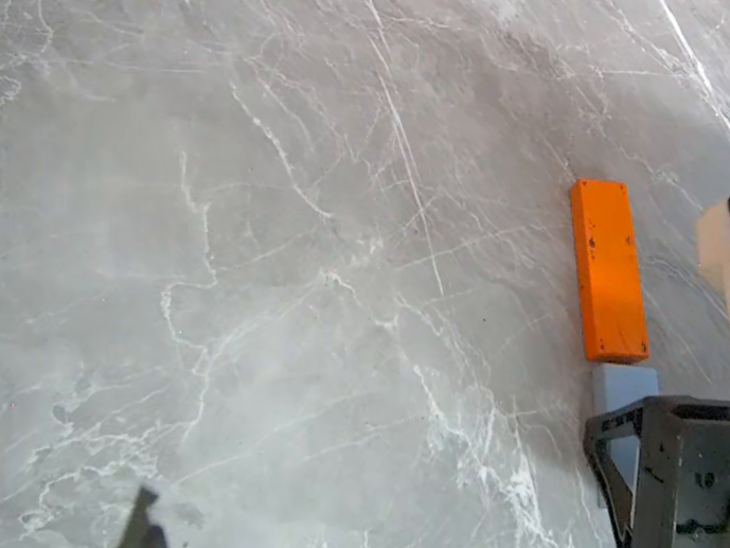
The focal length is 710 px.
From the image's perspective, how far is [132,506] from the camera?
0.308 m

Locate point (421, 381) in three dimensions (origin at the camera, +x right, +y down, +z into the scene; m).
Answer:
(0.028, 0.044, 0.339)

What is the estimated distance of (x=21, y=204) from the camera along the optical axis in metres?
0.334

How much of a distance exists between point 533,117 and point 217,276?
0.622ft

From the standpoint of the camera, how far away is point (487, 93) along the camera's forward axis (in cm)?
39.2

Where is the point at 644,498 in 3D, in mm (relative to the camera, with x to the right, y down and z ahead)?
(98, 72, 252)

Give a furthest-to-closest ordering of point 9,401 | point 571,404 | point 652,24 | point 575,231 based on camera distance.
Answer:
point 652,24
point 575,231
point 571,404
point 9,401

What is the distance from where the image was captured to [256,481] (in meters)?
0.317

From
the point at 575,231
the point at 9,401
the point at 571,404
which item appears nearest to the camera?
the point at 9,401

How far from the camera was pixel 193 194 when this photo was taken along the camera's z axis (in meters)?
0.348

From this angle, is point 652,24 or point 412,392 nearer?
point 412,392

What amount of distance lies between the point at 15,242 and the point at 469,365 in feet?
0.679

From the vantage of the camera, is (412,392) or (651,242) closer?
(412,392)

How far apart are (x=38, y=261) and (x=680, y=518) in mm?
271

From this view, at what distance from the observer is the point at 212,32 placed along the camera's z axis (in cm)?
37.4

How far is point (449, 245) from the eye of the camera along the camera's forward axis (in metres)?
0.361

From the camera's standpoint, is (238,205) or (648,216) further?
(648,216)

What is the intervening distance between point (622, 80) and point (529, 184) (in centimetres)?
10.0

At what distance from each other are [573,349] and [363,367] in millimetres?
106

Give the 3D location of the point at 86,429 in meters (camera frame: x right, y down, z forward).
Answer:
(-0.108, 0.055, 0.313)

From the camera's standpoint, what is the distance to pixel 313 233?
0.351 m

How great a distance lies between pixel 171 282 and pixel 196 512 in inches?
3.55

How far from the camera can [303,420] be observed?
32.7 centimetres
